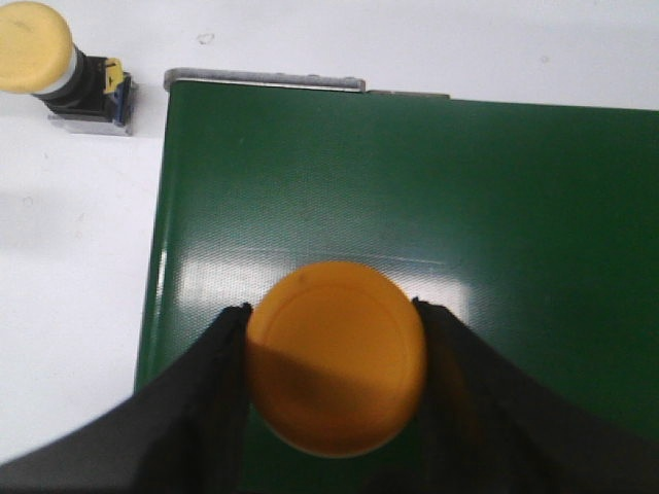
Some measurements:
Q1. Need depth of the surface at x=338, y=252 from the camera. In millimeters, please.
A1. About 189 mm.

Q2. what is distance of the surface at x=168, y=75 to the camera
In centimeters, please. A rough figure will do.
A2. About 20 cm.

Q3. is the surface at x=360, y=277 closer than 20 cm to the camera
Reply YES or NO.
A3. YES.

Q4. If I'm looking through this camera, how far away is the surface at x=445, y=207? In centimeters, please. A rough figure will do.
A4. About 19 cm.

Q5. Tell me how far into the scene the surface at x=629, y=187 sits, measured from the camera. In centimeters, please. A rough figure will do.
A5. About 19 cm.

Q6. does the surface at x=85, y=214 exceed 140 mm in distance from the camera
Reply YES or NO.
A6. YES.

